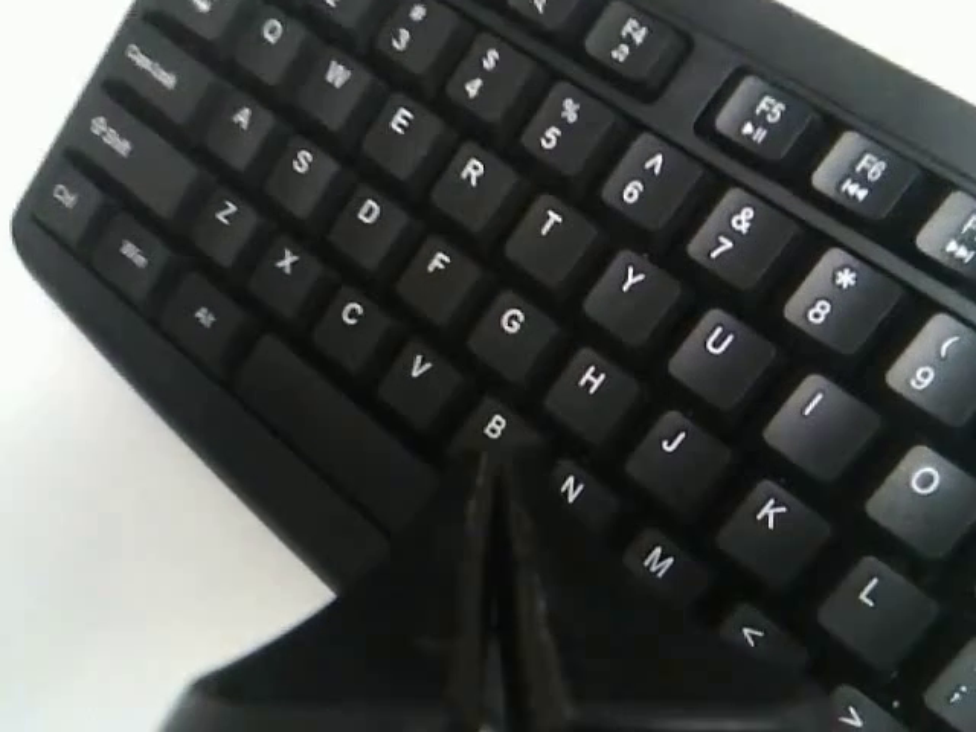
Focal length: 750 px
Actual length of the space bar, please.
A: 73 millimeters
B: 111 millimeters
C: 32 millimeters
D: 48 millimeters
D
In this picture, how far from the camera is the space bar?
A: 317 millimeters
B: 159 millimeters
B
